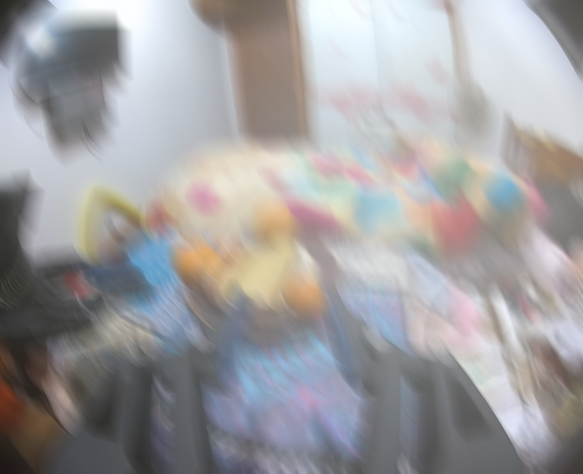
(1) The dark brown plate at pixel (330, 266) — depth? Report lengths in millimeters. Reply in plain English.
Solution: Estimated at 280 mm.
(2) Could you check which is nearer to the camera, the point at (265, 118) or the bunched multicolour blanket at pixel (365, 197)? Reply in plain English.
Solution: The bunched multicolour blanket at pixel (365, 197) is in front.
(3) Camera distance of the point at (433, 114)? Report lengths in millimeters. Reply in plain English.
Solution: Depth: 1435 mm.
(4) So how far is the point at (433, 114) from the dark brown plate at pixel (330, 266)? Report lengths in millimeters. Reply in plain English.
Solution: About 2063 mm, straight-line.
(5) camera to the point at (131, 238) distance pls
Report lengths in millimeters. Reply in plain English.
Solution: Depth: 676 mm.
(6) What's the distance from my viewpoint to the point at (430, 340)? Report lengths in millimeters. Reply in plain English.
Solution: Its depth is about 324 mm.
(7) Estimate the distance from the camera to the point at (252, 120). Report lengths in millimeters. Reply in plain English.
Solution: The camera is 2502 mm from the point at (252, 120).
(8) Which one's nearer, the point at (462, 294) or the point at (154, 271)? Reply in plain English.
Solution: The point at (154, 271) is closer.
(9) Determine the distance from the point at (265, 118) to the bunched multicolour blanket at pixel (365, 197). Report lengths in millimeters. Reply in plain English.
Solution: I get 2390 mm.
